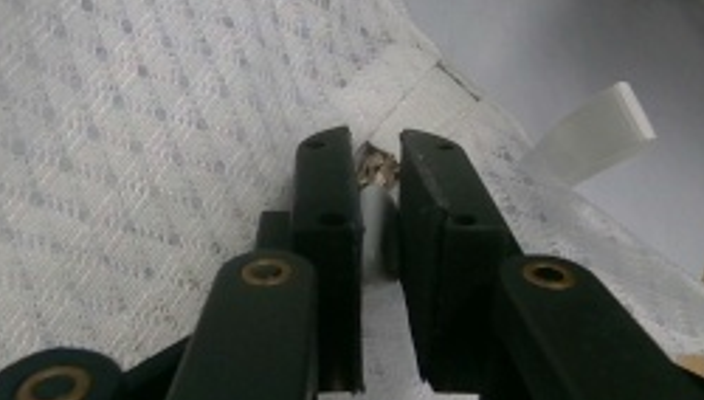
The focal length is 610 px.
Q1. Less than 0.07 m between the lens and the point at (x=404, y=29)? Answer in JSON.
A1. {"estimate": false}

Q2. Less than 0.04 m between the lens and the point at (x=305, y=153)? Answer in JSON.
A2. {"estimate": false}

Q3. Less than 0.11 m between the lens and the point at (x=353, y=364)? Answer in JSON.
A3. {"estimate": true}

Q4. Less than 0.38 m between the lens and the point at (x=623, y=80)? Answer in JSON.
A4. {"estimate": true}

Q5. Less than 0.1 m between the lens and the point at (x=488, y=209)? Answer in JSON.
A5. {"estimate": true}

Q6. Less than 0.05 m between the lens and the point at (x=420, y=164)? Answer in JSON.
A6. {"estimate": false}

